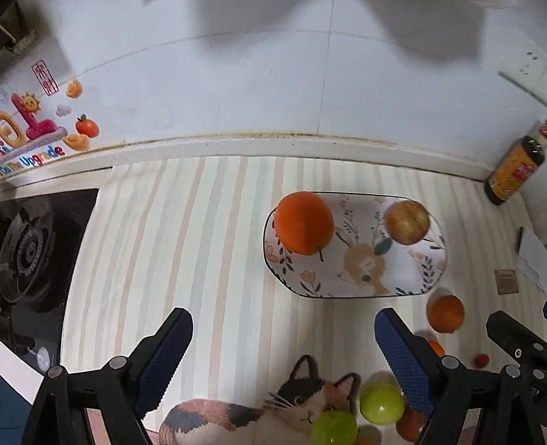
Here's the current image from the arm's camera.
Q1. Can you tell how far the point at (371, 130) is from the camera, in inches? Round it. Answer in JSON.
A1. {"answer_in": 15}

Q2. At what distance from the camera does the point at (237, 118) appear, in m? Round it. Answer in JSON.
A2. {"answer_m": 0.38}

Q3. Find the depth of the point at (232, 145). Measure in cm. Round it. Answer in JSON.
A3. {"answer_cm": 42}

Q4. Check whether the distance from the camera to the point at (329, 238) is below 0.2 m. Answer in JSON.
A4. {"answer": false}

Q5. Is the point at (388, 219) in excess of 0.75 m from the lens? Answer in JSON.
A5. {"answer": false}

